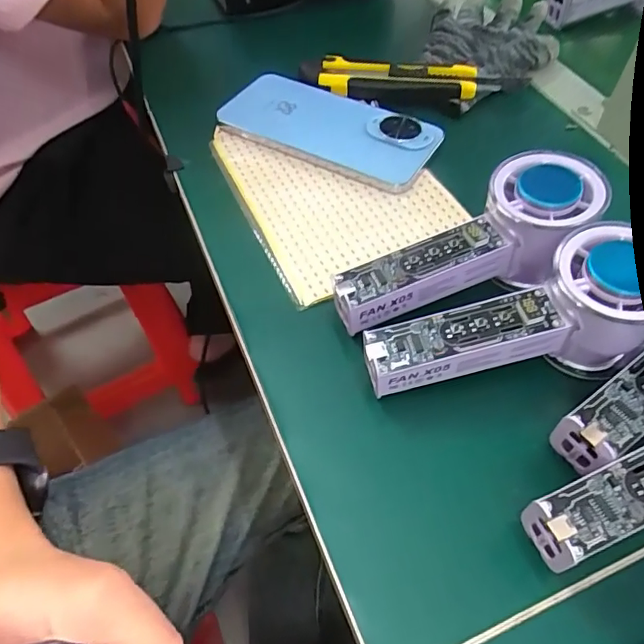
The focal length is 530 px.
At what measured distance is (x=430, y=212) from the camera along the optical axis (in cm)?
34.7

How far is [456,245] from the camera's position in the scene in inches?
10.95

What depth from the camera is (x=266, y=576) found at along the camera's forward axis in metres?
0.60

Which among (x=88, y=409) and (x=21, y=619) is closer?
(x=21, y=619)

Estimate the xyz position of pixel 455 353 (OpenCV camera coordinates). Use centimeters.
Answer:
(6.2, 1.5, 24.6)

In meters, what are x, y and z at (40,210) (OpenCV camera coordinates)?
(-0.325, -0.128, 0.610)

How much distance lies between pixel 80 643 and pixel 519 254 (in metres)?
0.26

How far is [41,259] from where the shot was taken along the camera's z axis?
2.184ft

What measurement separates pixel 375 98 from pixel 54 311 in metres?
1.09

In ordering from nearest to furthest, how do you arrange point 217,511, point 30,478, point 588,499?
point 588,499 → point 30,478 → point 217,511

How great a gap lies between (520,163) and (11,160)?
0.52 metres

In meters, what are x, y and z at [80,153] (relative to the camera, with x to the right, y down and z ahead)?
(-0.263, -0.183, 0.576)

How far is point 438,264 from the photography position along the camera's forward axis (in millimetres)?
276

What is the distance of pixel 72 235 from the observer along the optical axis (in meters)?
0.65

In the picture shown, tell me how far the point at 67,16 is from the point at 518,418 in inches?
19.03

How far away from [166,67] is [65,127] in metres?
0.13

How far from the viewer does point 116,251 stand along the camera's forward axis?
26.43 inches

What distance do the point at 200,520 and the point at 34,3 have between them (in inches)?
16.42

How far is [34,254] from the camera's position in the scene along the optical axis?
65.7 cm

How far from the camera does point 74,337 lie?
45.87 inches

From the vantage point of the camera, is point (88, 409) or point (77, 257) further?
point (88, 409)

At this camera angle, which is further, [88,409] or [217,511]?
[88,409]

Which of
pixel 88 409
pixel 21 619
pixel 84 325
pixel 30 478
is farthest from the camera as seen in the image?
pixel 84 325
